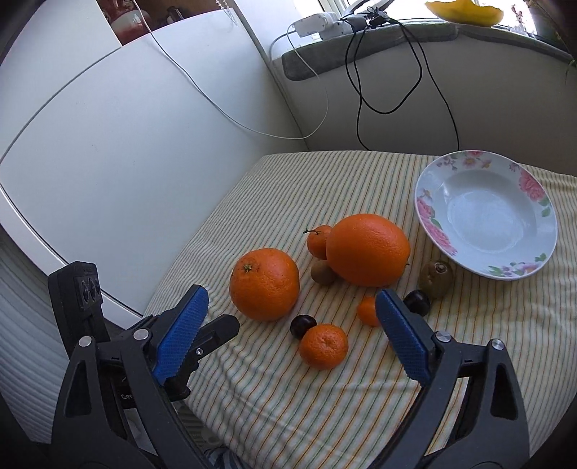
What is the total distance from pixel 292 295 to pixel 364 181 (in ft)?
0.607

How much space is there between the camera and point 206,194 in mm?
418

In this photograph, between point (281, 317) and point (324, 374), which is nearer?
point (324, 374)

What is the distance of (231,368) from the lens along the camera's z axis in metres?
0.187

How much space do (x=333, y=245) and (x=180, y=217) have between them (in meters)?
0.314

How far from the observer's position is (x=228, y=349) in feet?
0.671

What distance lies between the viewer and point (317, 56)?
387 mm

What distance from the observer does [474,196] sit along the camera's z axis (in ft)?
0.616

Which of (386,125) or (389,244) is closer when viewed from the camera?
(389,244)

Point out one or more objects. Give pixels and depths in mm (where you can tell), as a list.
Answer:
- floral plate (533, 201)
- kiwi (436, 279): 146 mm

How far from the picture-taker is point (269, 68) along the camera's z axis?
0.471 metres

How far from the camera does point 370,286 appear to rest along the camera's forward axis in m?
0.178

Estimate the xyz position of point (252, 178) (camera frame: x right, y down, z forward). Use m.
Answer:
(-0.073, -0.098, 0.430)

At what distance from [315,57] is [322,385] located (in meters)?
0.569

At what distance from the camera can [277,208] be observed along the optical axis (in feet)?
1.096

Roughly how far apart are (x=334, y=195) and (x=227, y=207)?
20.3 centimetres

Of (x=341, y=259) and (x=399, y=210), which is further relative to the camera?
(x=399, y=210)

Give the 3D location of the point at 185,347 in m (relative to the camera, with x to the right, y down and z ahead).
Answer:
(-0.045, 0.052, 0.078)
